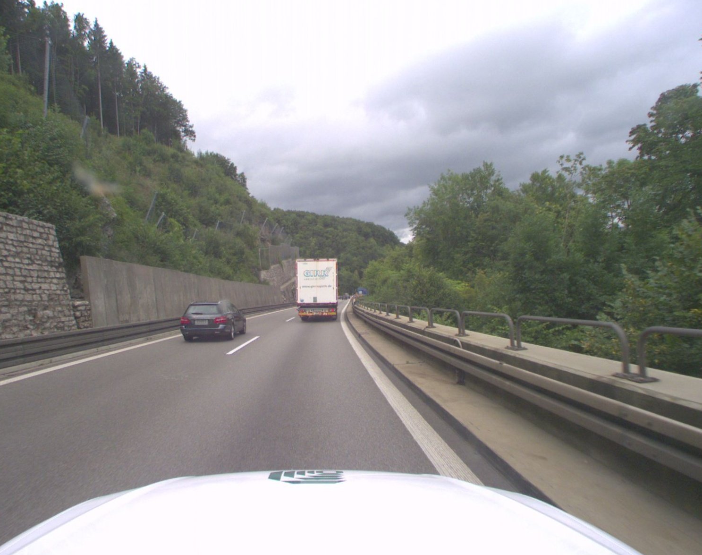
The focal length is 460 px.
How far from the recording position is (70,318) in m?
13.2

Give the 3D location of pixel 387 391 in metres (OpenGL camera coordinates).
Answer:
(0.54, -1.83, -7.47)

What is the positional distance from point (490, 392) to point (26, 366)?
10.3 metres

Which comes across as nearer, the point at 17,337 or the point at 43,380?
the point at 43,380

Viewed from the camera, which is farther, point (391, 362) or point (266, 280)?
point (266, 280)

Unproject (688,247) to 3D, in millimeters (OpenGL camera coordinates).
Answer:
(6991, 589, -10562)

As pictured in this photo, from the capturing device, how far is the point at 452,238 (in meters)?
64.0

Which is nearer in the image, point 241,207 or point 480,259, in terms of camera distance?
point 480,259

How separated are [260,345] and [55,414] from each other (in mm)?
9052

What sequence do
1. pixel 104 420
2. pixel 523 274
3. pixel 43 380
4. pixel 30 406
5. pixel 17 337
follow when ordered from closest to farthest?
pixel 104 420, pixel 30 406, pixel 43 380, pixel 17 337, pixel 523 274

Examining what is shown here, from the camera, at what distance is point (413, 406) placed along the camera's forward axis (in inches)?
254

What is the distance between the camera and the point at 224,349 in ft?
44.8

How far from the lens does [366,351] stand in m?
13.1

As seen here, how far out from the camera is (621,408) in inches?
131

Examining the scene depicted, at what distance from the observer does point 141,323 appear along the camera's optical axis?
56.3ft

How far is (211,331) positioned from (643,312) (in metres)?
11.8

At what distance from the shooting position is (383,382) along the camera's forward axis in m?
8.28

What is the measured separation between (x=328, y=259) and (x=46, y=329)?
1724cm

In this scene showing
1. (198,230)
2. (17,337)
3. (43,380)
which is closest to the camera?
(43,380)

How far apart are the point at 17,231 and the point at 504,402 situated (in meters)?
12.7

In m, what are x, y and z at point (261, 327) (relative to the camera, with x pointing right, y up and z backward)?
(-4.93, -2.65, -24.04)

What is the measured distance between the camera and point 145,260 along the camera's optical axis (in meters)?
24.3

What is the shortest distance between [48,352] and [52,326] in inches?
51.3
